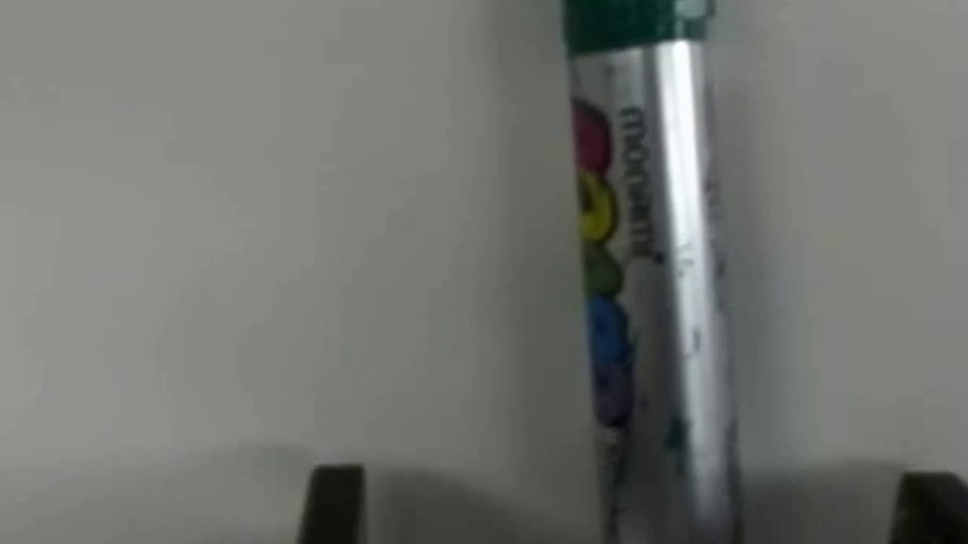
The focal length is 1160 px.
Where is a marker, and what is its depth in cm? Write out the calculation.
Pixel: (664, 287)
Opposite edges: (582, 256), (724, 245)
Size in pixels = sqrt((724 - 582)**2 + (256 - 245)**2) = 142 px
Real size ~ 1.8 cm
Distance = focal length * real size / size in pixels = 1160 * 1.8 / 142 = 14.7 cm
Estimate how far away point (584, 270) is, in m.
0.152
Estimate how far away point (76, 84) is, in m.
0.160
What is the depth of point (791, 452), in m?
0.167
